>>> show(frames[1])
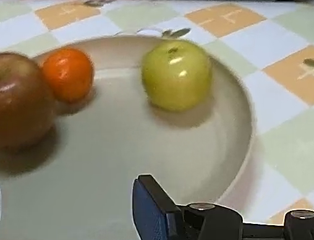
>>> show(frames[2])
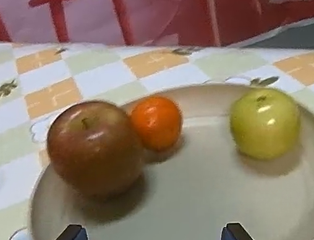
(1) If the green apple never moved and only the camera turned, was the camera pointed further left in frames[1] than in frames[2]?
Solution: No.
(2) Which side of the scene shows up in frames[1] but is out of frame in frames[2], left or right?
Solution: Right.
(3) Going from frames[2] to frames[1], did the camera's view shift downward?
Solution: Yes.
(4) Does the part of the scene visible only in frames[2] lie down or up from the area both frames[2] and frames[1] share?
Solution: Up.
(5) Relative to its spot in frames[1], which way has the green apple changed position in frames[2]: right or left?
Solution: Right.
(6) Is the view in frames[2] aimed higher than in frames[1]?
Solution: Yes.
